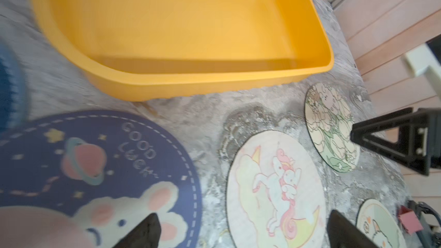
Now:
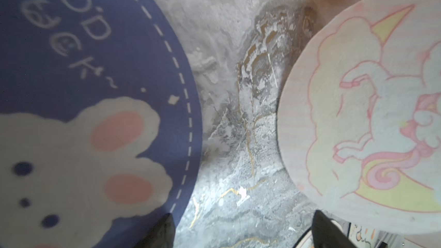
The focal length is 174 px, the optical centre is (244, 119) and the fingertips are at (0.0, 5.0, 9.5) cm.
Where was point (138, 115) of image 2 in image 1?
[168, 189]
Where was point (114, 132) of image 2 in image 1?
[157, 200]
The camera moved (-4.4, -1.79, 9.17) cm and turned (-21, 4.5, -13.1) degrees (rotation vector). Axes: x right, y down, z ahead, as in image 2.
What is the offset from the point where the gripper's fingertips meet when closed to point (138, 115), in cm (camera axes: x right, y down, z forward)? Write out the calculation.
In image 1: (168, 189)
Lens distortion: small, but non-square pixels can throw off triangulation
Depth by eye ≈ 8.6 cm
Right of the camera = (x - centre x) * depth / focal length = (138 - 244) * 8.6 / 174 = -5.2 cm
Down from the camera = (y - centre y) * depth / focal length = (115 - 119) * 8.6 / 174 = -0.2 cm
From the fingertips = (right, down, depth) - fingertips = (-5.2, -0.2, 8.6) - (0.0, 5.0, 9.5) = (-5.2, -5.2, -0.9) cm
Is that point where the fingertips would close? no
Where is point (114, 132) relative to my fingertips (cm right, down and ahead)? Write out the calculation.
In image 1: (157, 200)
Lens distortion: small
Without the rotation = (157, 200) rotated by (21, -4.5, 13.1) degrees = (138, 112)
Shift in x = 138 - 114 = 24 px
Pixels from centre = 138 - 244 = -106 px
Depth = (focal length * move right - pixels from centre * move ahead) / shift = (174 * (-4.4) - (-106) * 9.17) / 24 = (-765.6 - (-972.02)) / 24 = 206.42 / 24 = 8.6 cm
Right of the camera = (x - centre x) * depth / focal length = (114 - 244) * 8.6 / 174 = -6.4 cm
Down from the camera = (y - centre y) * depth / focal length = (132 - 119) * 8.6 / 174 = 0.6 cm
From the fingertips = (right, down, depth) - fingertips = (-6.4, 0.6, 8.6) - (0.0, 5.0, 9.5) = (-6.4, -4.4, -0.9) cm
Is that point where the fingertips would close? no
